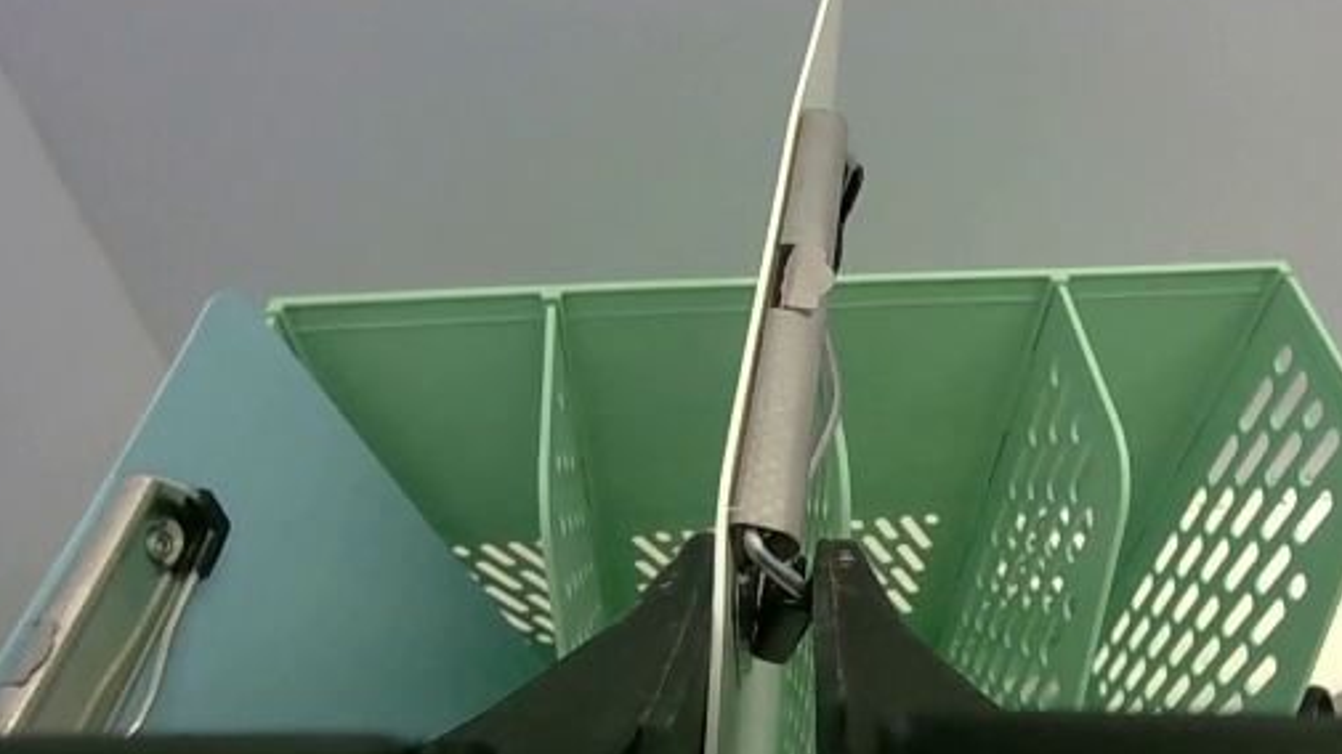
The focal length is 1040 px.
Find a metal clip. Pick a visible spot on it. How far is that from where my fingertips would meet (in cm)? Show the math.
Where the fingertips would meet: at (771, 563), depth ≈ 14.9 cm
Metal clip: at (110, 614), depth ≈ 21.3 cm
Ahead = object depth - fingertip depth = 21.3 - 14.9 = 6.4 cm
Right of the fingertips ≈ -14.0 cm
Down from the fingertips ≈ 1.8 cm
Distance = sqrt(ahead^2 + right^2 + down^2) = sqrt(6.4^2 + (-14.0)^2 + 1.8^2) = 15.5 cm
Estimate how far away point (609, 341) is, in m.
0.324
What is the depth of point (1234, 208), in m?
0.465
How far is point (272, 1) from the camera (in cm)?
34.5
